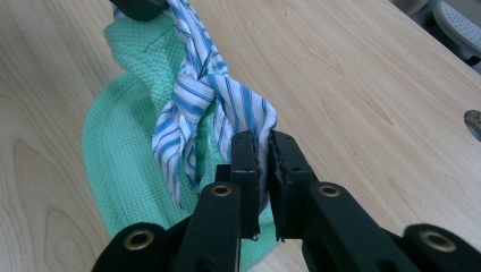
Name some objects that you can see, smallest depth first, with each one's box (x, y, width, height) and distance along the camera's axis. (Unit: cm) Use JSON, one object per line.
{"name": "green waffle towel", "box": [83, 15, 193, 256], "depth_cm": 16.5}
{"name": "gray chair", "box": [425, 0, 56, 66], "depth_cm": 131.5}

